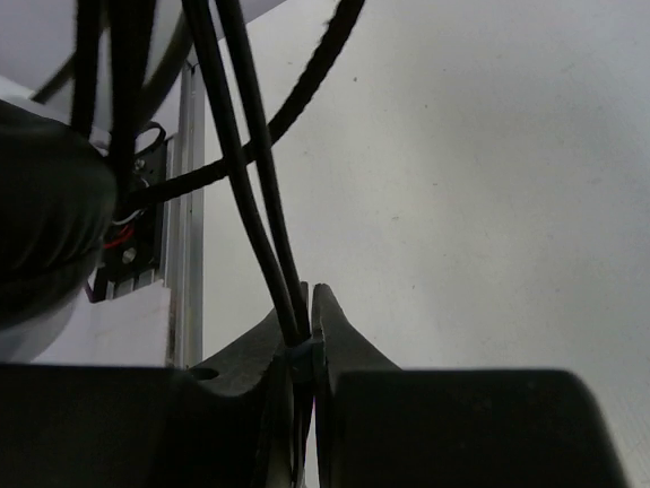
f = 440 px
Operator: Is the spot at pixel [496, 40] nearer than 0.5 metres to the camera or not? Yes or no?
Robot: Yes
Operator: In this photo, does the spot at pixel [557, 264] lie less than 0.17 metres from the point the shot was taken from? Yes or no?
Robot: No
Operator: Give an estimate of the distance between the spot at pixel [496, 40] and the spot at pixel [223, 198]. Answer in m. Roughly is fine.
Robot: 0.32 metres
